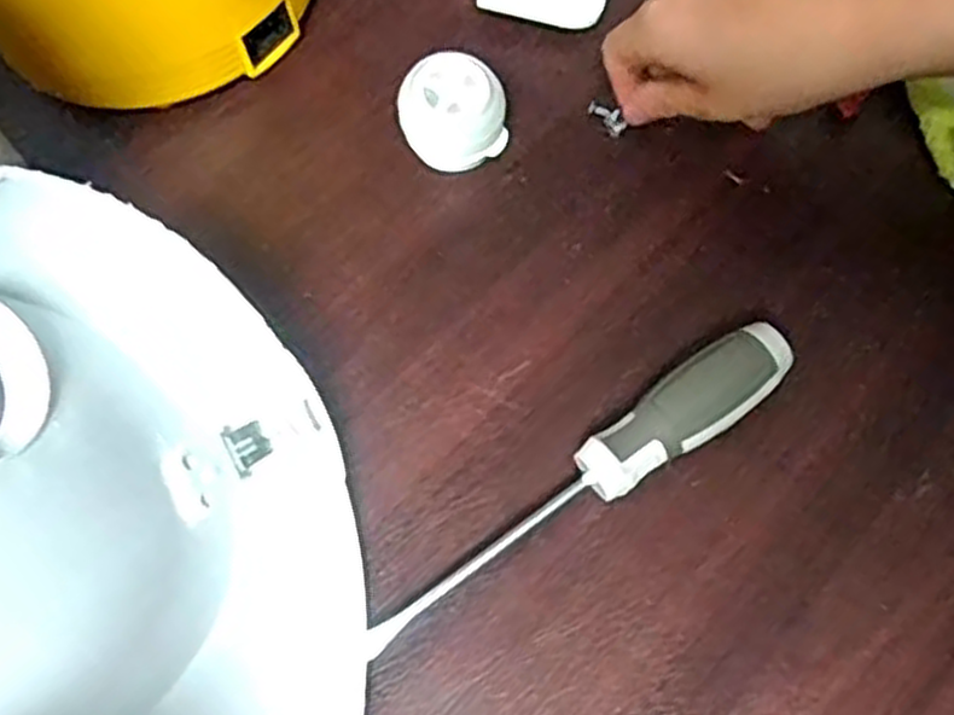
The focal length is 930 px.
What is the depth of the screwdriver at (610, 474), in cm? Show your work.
Edge pixels: (365, 651), (783, 336)
Actual size parallel to the image plane ≈ 18.6 cm
Size in pixels = √((783 - 365)² + (651 - 336)²) = 523 px
Distance = focal length × actual size / size in pixels = 930 × 18.6 / 523 = 33.1 cm
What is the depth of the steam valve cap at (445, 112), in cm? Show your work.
Edge pixels: (452, 50), (452, 174)
Actual size parallel to the image plane ≈ 5.5 cm
Size in pixels = 174 - 50 = 124 px
Distance = focal length × actual size / size in pixels = 930 × 5.5 / 124 = 41.2 cm
